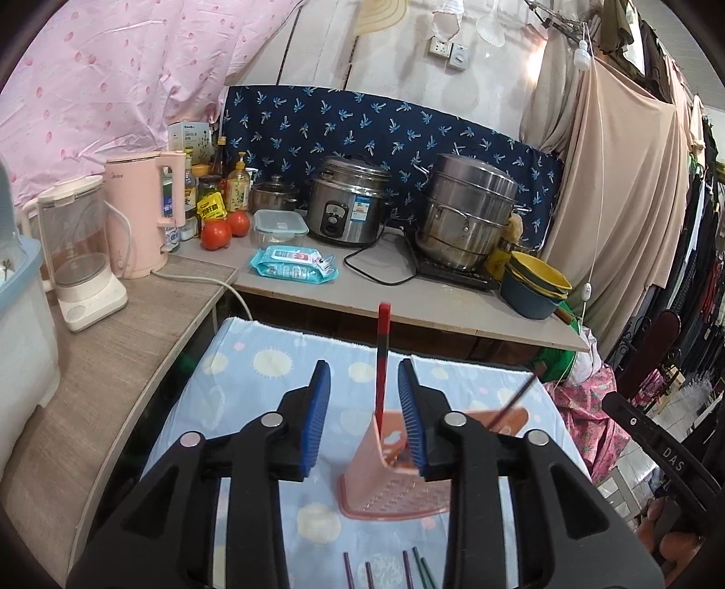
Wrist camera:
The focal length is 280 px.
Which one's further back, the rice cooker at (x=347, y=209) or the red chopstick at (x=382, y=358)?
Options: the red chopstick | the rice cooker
the rice cooker
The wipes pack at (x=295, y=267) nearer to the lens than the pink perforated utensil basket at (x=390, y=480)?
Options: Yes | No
No
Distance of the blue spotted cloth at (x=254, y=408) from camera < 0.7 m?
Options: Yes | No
Yes
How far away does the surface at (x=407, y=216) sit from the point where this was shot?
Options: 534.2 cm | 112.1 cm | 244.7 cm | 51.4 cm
112.1 cm
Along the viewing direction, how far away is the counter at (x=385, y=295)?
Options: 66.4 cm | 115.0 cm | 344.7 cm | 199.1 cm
66.4 cm
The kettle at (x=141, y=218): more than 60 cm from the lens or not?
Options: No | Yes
No
